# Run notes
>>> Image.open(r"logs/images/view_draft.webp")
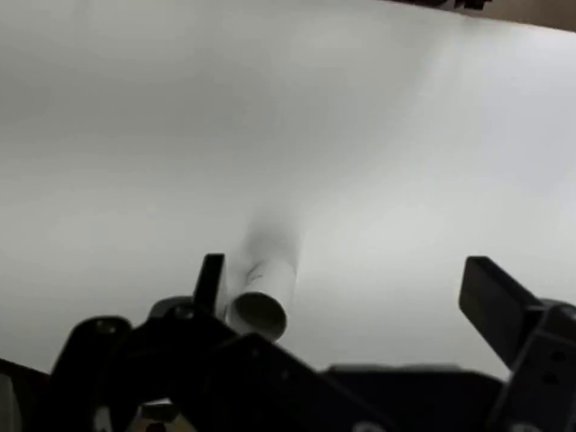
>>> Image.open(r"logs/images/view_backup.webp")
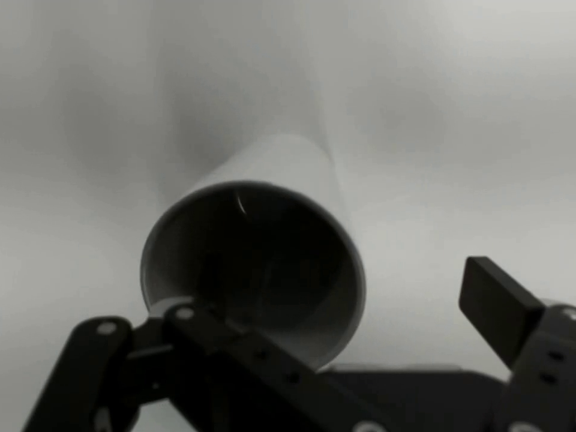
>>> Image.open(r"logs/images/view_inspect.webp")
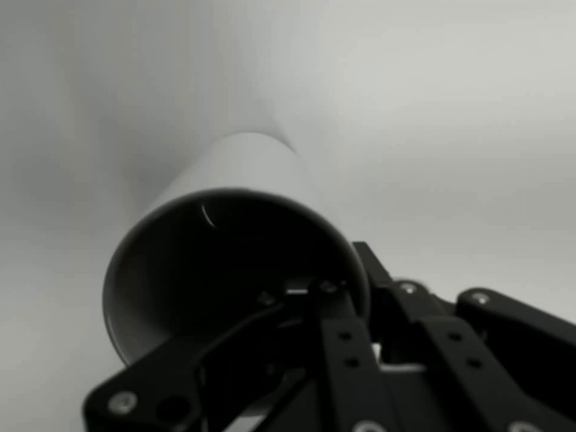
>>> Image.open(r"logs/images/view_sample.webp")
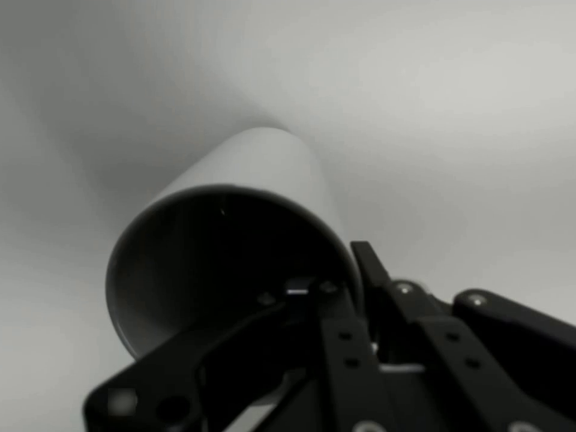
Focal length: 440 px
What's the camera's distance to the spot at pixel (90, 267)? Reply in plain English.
The range from the camera to the spot at pixel (90, 267) is 28.8 centimeters.
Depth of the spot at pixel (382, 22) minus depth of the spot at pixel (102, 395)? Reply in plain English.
Along the optical axis, the spot at pixel (382, 22) is offset behind the spot at pixel (102, 395) by 16.3 centimeters.
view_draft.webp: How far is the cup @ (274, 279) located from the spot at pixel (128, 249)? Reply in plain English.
A string stretched from the cup @ (274, 279) to the spot at pixel (128, 249) would measure 28.4 centimeters.
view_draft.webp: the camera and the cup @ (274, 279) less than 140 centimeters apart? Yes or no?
Yes
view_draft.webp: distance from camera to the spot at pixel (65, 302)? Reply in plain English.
The spot at pixel (65, 302) appears at a camera distance of 82.5 centimeters.
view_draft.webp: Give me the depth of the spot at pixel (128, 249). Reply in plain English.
Seen from the camera, the spot at pixel (128, 249) lies at a depth of 75.8 centimeters.
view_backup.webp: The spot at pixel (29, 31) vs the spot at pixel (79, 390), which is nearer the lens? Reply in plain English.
Between the spot at pixel (29, 31) and the spot at pixel (79, 390), the one closer to the camera is the spot at pixel (79, 390).
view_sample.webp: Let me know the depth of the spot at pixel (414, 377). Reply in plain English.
The distance from the camera to the spot at pixel (414, 377) is 9.6 centimeters.
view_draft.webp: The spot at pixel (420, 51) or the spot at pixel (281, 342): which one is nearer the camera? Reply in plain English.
From the camera's viewpoint, the closer of the spot at pixel (420, 51) and the spot at pixel (281, 342) is the spot at pixel (420, 51).
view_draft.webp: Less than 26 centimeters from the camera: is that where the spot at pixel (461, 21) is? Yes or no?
No
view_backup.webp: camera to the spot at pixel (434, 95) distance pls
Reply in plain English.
Looking through the camera, the spot at pixel (434, 95) is about 25.9 centimeters away.
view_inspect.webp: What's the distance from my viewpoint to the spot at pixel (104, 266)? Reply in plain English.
The spot at pixel (104, 266) sits 26.8 centimeters from the camera.
